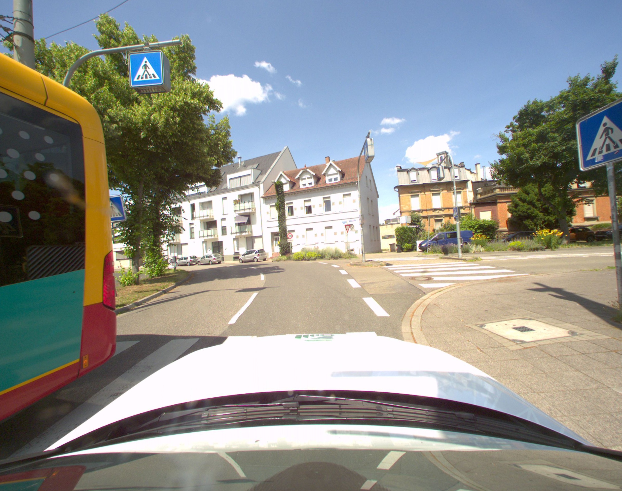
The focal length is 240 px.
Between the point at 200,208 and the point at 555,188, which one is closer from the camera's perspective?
the point at 555,188

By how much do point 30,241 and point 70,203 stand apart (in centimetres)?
57

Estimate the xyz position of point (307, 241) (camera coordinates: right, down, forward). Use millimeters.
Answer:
(-388, -538, 31135)

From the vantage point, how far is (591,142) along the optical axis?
144 inches

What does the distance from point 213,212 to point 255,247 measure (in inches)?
358

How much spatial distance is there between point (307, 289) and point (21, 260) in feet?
20.3

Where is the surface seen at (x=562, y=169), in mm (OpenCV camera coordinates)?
(17129, -5114, 16525)

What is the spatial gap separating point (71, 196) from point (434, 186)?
3323 cm

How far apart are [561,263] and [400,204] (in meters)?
21.5

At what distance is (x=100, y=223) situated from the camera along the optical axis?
252 cm

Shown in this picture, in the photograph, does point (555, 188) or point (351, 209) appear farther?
point (351, 209)

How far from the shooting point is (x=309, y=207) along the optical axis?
3674cm

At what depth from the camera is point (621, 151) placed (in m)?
3.27

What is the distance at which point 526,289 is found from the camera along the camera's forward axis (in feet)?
18.8

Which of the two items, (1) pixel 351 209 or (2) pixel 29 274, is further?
(1) pixel 351 209

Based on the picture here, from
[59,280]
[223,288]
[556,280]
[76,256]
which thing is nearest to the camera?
[59,280]

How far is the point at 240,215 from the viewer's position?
35.2m

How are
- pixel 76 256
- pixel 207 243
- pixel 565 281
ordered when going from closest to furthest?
pixel 76 256 < pixel 565 281 < pixel 207 243

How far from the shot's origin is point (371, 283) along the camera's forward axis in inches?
318

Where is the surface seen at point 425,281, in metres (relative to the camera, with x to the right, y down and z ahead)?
(3.72, 1.16, 7.95)

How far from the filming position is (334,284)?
27.0ft

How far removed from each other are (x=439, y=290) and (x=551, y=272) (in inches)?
179

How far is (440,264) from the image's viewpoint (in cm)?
1171
